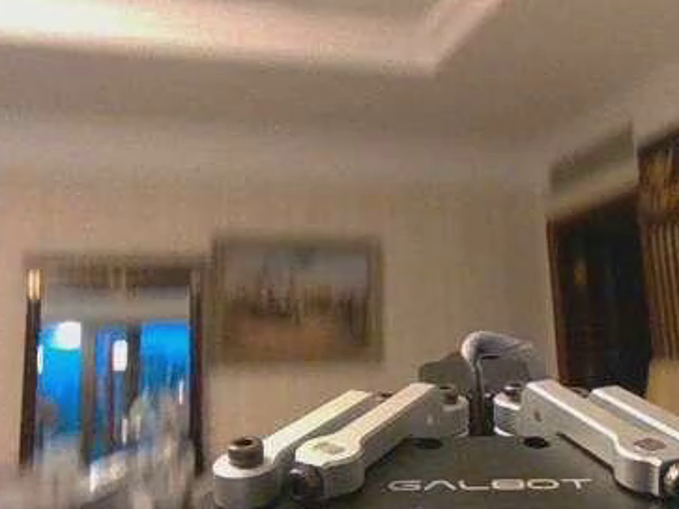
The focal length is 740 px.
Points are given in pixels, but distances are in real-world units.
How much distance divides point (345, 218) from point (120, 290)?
110.5cm

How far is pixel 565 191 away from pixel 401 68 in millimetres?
1395

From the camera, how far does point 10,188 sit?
11.240ft

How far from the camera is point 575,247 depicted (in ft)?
12.649

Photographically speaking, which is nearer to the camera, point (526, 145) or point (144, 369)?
point (144, 369)

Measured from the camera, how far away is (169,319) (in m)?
3.442

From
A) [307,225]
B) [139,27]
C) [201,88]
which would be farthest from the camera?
[307,225]

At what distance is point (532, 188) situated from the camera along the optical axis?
13.261 feet

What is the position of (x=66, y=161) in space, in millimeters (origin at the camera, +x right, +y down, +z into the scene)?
(-1232, -428, 3498)

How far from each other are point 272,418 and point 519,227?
1.638 meters

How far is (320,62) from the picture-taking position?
2831 mm

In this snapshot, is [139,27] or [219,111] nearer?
[139,27]

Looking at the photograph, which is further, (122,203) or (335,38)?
(122,203)

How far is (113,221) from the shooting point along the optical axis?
350.4 centimetres

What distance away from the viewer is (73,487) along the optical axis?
115.09 inches

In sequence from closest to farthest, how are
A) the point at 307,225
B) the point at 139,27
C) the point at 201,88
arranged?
1. the point at 139,27
2. the point at 201,88
3. the point at 307,225

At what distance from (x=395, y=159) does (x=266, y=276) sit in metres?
0.912

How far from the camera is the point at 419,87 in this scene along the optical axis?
122.66 inches

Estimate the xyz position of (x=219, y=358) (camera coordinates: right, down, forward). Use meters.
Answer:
(-0.538, 0.471, 3.514)

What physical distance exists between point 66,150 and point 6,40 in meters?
0.955

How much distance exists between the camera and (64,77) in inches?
116.34

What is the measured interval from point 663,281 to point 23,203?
110.50 inches

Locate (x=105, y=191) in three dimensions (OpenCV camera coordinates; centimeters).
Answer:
(-106.1, -29.4, 351.5)
